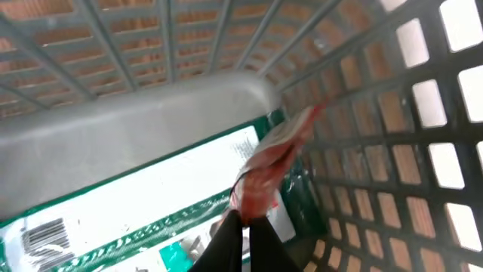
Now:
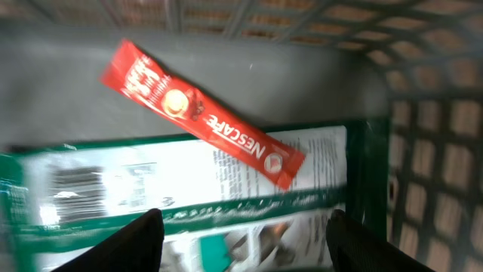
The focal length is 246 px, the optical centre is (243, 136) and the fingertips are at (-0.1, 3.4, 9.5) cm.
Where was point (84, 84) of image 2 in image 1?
[34, 158]
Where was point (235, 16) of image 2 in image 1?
[122, 77]
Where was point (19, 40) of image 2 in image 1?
out of view
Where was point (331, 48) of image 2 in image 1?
[213, 73]
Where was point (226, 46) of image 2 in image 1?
[136, 97]
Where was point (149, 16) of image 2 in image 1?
[66, 95]
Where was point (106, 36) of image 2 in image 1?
[41, 118]
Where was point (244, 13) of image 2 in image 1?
[126, 73]
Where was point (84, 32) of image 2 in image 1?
[23, 120]
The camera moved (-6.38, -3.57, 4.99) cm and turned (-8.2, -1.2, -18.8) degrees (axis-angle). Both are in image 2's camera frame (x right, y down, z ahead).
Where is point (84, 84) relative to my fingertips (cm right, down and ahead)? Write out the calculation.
Match in image 1: (34, 158)
Lens distortion: small
Without the rotation = (34, 158) rotated by (8.2, 1.2, 18.8) degrees = (49, 56)
Parallax in x = 49 - 84 = -35 px
Pixels from centre = 49 - 243 = -194 px
Depth = (focal length * move right - pixels from centre * move ahead) / parallax = (246 * (-6.38) - (-194) * 4.99) / (-35) = (-1569.48 - (-968.06)) / (-35) = -601.42 / (-35) = 17.2 cm
Right of the camera ~ -11.3 cm
Down from the camera ~ -3.7 cm
From the fingertips = (right, down, depth) - fingertips = (-11.3, -3.7, 17.2) - (-0.1, 3.4, 9.5) = (-11.2, -7.1, 7.7) cm
Would the fingertips close on that exact spot? no
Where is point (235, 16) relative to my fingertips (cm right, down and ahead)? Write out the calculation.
Match in image 1: (122, 77)
Lens distortion: small
Without the rotation = (122, 77) rotated by (8.2, 1.2, 18.8) degrees = (154, 2)
Parallax in x = 154 - 235 = -81 px
Pixels from centre = 154 - 243 = -89 px
Depth = (focal length * move right - pixels from centre * move ahead) / parallax = (246 * (-6.38) - (-89) * 4.99) / (-81) = (-1569.48 - (-444.11)) / (-81) = -1125.37 / (-81) = 13.9 cm
Right of the camera = (x - centre x) * depth / focal length = (235 - 243) * 13.9 / 246 = -0.5 cm
Down from the camera = (y - centre y) * depth / focal length = (16 - 136) * 13.9 / 246 = -6.8 cm
From the fingertips = (right, down, depth) - fingertips = (-0.5, -6.8, 13.9) - (-0.1, 3.4, 9.5) = (-0.4, -10.2, 4.4) cm
Would the fingertips close on that exact spot? no
